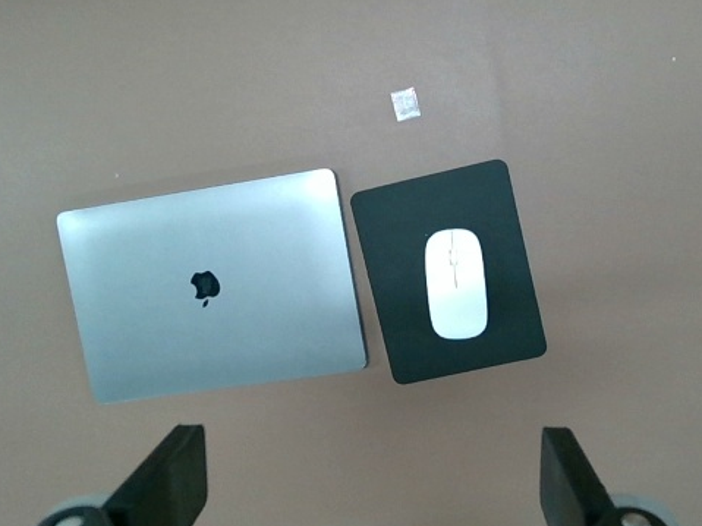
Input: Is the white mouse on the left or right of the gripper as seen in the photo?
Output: right
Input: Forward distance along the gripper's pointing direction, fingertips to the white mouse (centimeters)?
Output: 40.4
